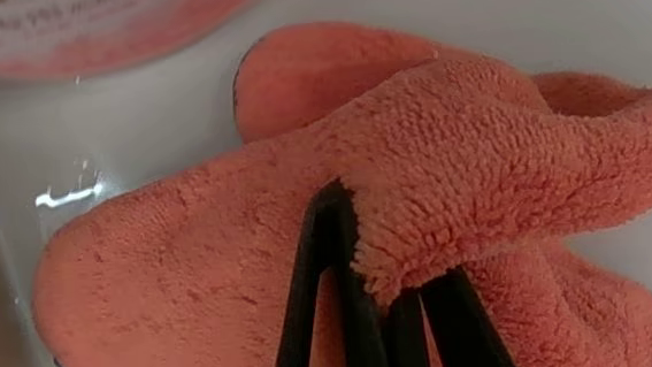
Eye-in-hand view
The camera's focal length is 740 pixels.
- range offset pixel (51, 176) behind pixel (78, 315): 76 mm
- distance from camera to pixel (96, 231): 155 mm
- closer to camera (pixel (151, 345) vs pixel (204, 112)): Pixel (151, 345)
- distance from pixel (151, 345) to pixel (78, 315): 19 mm
